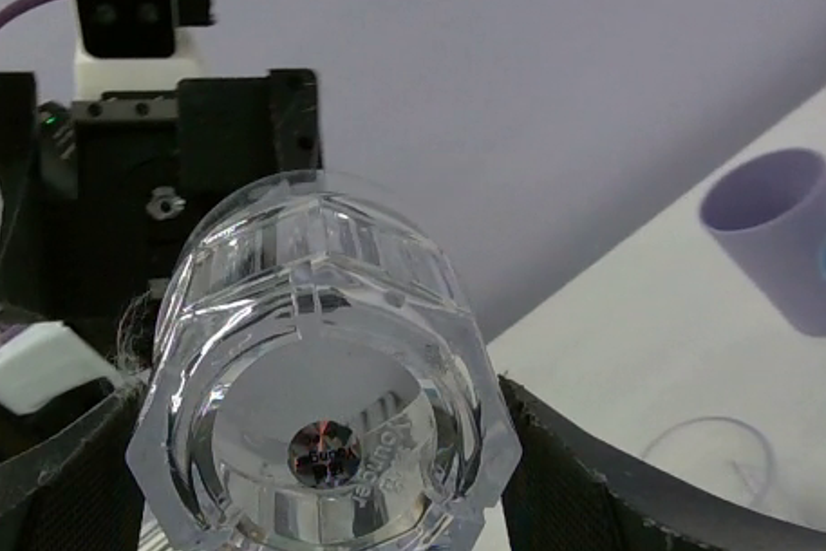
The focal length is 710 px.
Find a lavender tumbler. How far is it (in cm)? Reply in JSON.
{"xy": [781, 230], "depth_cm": 47.0}
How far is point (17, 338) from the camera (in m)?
0.54
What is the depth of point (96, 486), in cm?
10.9
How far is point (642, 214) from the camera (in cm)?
84.5
